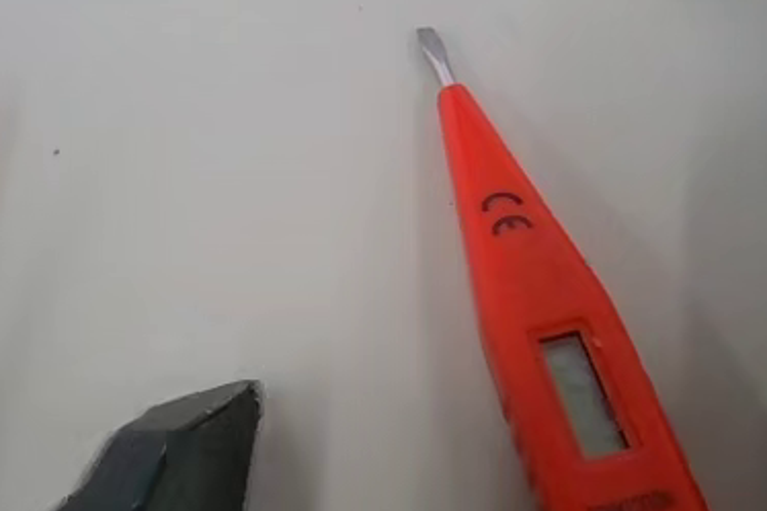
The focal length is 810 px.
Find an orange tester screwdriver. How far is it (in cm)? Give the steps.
Pixel: (595, 468)
Edge pixels: (518, 458), (656, 394)
Apparent span = sqrt((656 - 518)^2 + (458 - 394)^2) = 152 px
Actual span ≈ 1.7 cm
Distance from the camera = focal length * actual span / apparent span = 810 * 1.7 / 152 = 9.1 cm
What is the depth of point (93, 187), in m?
0.126
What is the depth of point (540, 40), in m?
0.133
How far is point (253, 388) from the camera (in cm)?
10.0
